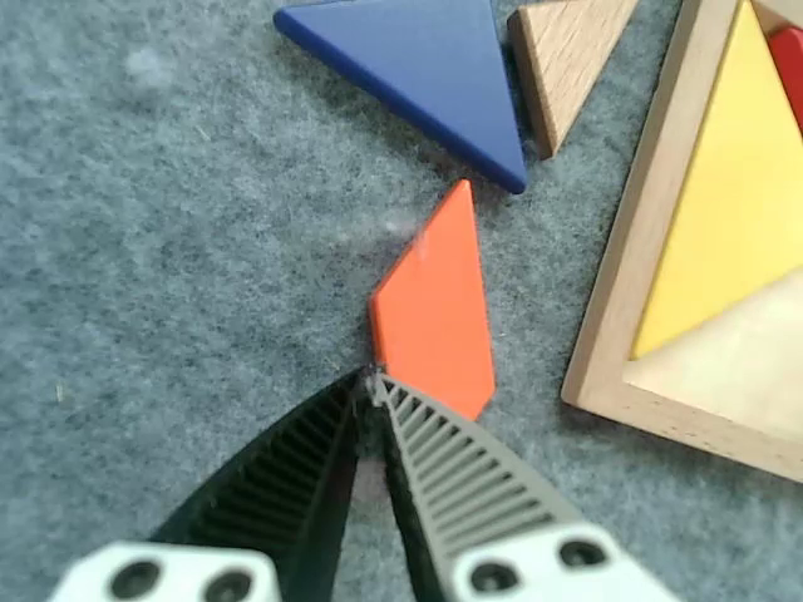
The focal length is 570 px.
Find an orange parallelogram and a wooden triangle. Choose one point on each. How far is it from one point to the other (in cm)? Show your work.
Orange parallelogram: at (433, 307), depth ≈ 12.1 cm
Wooden triangle: at (565, 52), depth ≈ 12.6 cm
Offset in the image plane ≈ 6.4 cm
Depth offset = 12.6 - 12.1 = 0.5 cm
Distance = √(offset in the image plane² + depth offset²) = √(6.4² + 0.5²) = 6.4 cm
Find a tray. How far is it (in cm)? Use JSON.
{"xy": [627, 251], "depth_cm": 13.4}
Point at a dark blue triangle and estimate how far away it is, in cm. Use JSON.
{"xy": [420, 64], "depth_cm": 11.9}
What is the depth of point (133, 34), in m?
0.11
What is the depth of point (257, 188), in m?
0.12
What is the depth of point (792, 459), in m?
0.14
